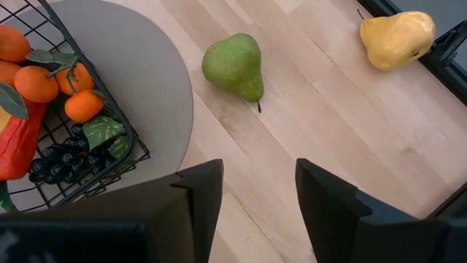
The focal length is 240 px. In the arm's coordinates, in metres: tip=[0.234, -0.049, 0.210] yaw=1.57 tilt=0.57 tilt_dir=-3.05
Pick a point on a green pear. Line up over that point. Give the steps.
Green pear: pixel (233, 65)
Going straight down, the gripper lands at: (252, 177)
Gap right in the image ≈ -0.022 m
Gap up in the image ≈ 0.135 m
Image right, in the arm's axes = (cos(yaw), sin(yaw)) = (cos(1.57), sin(1.57)) = (0.001, 1.000)
Image up, in the arm's axes = (-sin(yaw), cos(yaw)) = (-1.000, 0.001)
Move = gap right × image right + gap up × image up = -0.022 × (0.001, 1.000) + 0.135 × (-1.000, 0.001) = (-0.135, -0.022) m
Target = tip + move = (0.234, -0.049) + (-0.135, -0.022) = (0.099, -0.071) m
Length of the move = √((-0.135)² + (-0.022)²) = 0.137 m
Lined up to begin with (within 0.02 m)? 0.137 ≥ 0.02, so no
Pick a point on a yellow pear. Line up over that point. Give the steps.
Yellow pear: pixel (395, 36)
Going straight down, the gripper lands at: (252, 177)
Gap right in the image ≈ 0.185 m
Gap up in the image ≈ 0.176 m
Image right, in the arm's axes = (cos(yaw), sin(yaw)) = (cos(1.57), sin(1.57)) = (0.001, 1.000)
Image up, in the arm's axes = (-sin(yaw), cos(yaw)) = (-1.000, 0.001)
Move = gap right × image right + gap up × image up = 0.185 × (0.001, 1.000) + 0.176 × (-1.000, 0.001) = (-0.176, 0.185) m
Target = tip + move = (0.234, -0.049) + (-0.176, 0.185) = (0.058, 0.136) m
Length of the move = √((-0.176)² + 0.185²) = 0.255 m
Lined up to begin with (within 0.02 m)? 0.255 ≥ 0.02, so no
